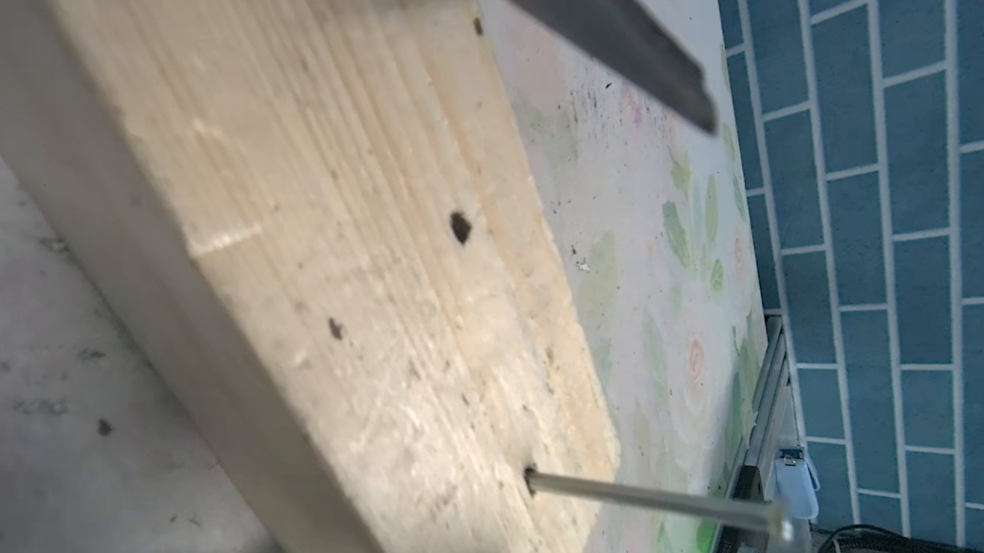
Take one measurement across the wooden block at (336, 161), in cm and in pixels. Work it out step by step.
Real size ≈ 8.5 cm
Opposite edges: (121, 315), (489, 53)
Apparent size = √((489 − 121)² + (315 − 53)²) = 452 px
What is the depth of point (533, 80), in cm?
19.3
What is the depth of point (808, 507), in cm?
46.1
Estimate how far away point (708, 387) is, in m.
0.348
